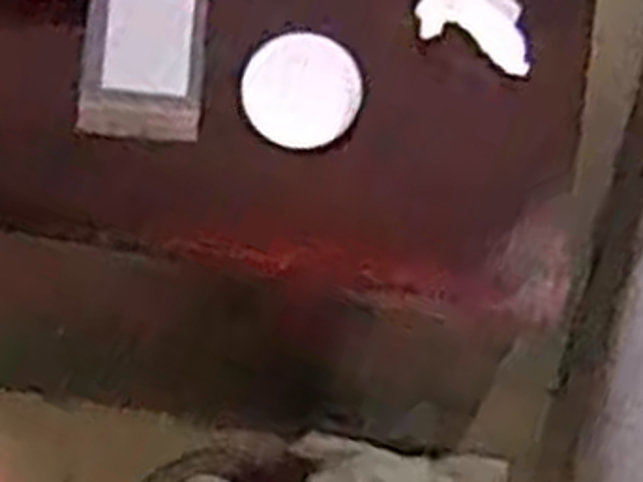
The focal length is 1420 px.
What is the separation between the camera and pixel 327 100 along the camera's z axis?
1.898 feet

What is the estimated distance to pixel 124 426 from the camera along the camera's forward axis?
40.30 inches

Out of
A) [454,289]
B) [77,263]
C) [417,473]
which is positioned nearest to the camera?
[454,289]

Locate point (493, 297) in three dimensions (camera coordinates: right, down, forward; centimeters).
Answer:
(6.9, 2.2, 56.8)

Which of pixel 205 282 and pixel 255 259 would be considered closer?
pixel 255 259

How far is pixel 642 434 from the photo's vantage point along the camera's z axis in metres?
0.685

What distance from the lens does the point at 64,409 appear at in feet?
3.370

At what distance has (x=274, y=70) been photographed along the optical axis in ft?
1.901

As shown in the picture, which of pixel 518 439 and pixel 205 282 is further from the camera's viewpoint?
pixel 518 439

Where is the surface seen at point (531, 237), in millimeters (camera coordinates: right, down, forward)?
(87, -2, 587)

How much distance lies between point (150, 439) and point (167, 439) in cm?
1.2

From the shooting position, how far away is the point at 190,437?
1.018 metres

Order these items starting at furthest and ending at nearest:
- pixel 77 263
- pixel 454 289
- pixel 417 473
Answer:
pixel 417 473, pixel 77 263, pixel 454 289

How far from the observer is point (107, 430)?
3.358 feet

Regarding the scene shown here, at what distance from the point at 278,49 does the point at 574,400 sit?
1.315ft

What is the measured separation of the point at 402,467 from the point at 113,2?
0.494 m

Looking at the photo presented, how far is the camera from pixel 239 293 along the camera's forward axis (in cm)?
79.1

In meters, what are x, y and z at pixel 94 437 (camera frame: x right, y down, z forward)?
(-0.163, 0.142, 1.022)

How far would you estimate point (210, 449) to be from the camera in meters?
1.014

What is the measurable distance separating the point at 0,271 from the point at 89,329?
0.062 metres

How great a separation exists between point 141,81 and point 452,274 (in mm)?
151

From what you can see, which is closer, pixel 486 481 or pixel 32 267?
pixel 32 267

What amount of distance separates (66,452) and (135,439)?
5.1 cm
